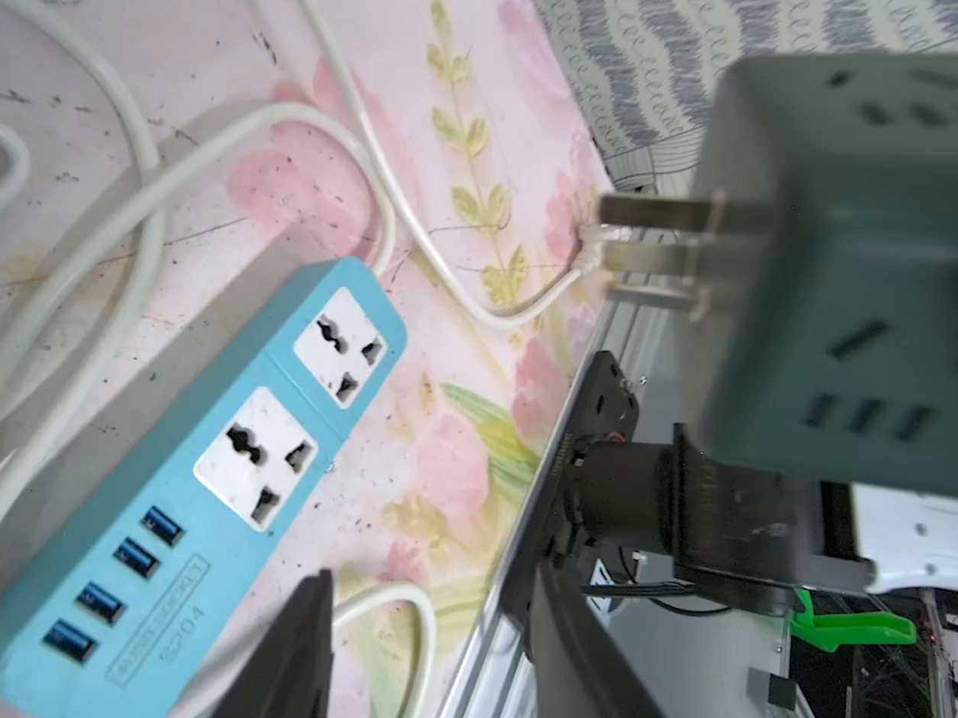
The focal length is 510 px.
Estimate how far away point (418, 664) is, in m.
0.250
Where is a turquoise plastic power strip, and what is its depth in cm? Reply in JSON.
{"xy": [103, 627], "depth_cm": 13.8}
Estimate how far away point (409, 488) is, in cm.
26.1
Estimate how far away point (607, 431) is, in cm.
39.1
